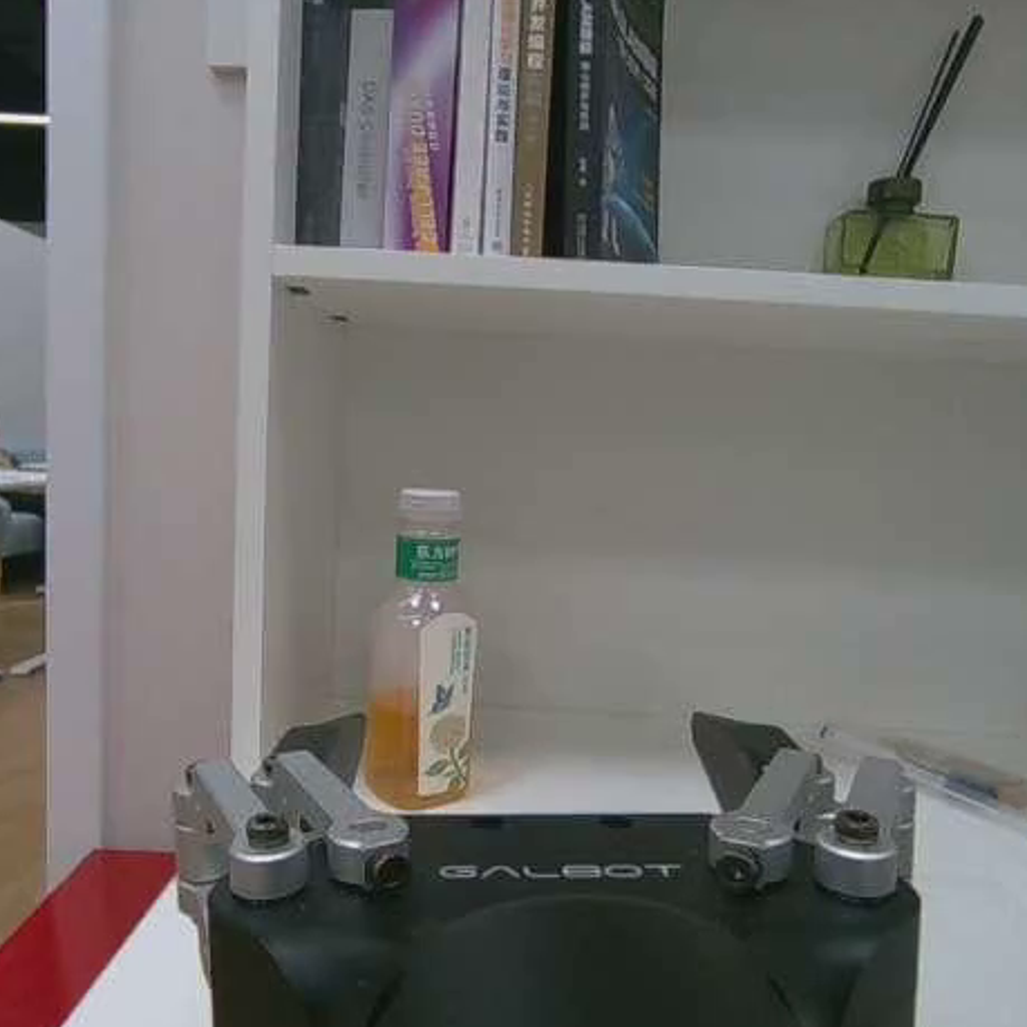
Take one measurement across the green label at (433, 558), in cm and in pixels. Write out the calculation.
Physical size ≈ 3.7 cm
Edge pixels: (396, 557), (456, 560)
Apparent size = √((456 - 396)² + (560 - 557)²) = 60 px
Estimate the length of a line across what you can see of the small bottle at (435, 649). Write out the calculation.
Physical size ≈ 6.4 cm
Edge pixels: (371, 646), (474, 652)
Apparent size = √((474 - 371)² + (652 - 646)²) = 103 px
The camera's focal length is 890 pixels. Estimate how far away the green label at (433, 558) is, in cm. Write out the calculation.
Distance from the camera = focal length · physical size / apparent size = 890 · 3.7 / 60 = 54.9 cm
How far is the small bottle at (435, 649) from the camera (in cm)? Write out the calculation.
Distance from the camera = focal length · physical size / apparent size = 890 · 6.4 / 103 = 55.3 cm
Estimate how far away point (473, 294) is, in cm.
53.5
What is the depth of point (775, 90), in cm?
70.7
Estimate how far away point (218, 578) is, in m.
0.78
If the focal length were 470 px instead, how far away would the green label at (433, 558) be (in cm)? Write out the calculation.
Distance from the camera = focal length · physical size / apparent size = 470 · 3.7 / 60 = 29.0 cm
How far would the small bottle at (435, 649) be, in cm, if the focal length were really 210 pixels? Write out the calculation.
Distance from the camera = focal length · physical size / apparent size = 210 · 6.4 / 103 = 13.0 cm
